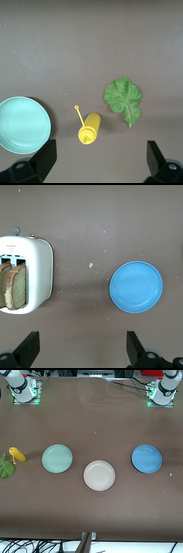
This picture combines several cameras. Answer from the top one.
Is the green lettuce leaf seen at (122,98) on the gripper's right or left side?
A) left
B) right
B
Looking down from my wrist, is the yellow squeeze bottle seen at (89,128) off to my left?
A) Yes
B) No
A
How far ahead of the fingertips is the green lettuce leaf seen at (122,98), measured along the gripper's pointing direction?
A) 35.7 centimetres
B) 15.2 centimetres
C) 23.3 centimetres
A
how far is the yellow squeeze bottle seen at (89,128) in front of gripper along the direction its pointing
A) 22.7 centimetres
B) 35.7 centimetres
A
